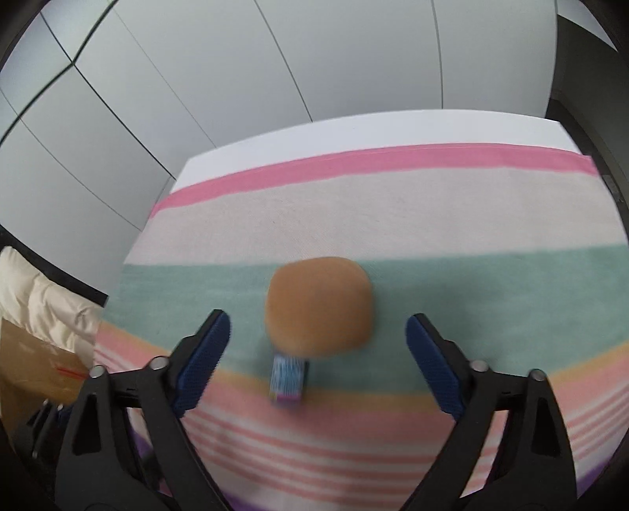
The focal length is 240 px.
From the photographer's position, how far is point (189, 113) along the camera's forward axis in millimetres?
792

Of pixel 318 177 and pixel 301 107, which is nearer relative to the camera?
pixel 318 177

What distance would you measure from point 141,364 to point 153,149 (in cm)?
123.4

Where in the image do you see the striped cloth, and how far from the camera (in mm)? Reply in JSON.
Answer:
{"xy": [433, 220], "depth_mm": 158}

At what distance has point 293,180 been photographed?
221 mm

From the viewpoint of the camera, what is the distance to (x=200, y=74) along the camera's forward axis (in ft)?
2.054

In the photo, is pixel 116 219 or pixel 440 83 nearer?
pixel 440 83

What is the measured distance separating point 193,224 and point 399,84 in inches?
28.39

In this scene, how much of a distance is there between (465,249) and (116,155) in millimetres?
1347

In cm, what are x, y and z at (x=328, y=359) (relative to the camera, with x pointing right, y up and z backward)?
(0.8, -6.8, -13.8)

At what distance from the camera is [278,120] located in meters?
0.812

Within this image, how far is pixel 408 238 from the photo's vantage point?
0.159m

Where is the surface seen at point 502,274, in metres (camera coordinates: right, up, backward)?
(0.122, -0.017, -0.123)

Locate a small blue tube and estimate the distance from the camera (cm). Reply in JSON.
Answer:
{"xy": [289, 379], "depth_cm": 12.3}

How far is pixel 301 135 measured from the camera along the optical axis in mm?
255

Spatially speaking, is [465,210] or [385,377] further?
[465,210]

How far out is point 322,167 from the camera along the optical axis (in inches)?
8.58

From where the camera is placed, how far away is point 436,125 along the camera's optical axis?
0.660ft

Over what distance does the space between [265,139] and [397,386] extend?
0.948 feet
